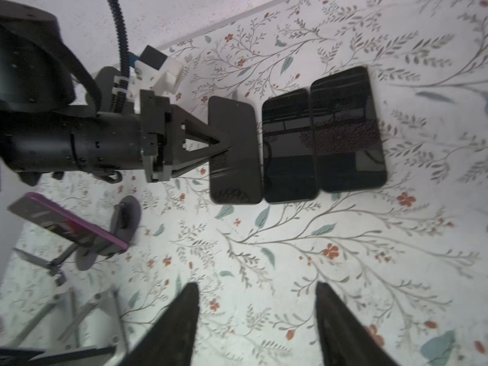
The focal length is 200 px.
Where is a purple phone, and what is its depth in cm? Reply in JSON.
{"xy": [32, 207], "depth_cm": 27.2}
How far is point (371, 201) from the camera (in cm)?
22.1
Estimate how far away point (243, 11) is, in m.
0.428
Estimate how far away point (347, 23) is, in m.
0.293
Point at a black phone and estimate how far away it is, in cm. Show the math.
Location: (234, 166)
Opposite edges: (234, 100), (236, 203)
Size in the image = sqrt((236 - 234)**2 + (203 - 100)**2) = 103 px
Real size ~ 14.7 cm
Depth = focal length * real size / size in the image = 200 * 14.7 / 103 = 28.5 cm
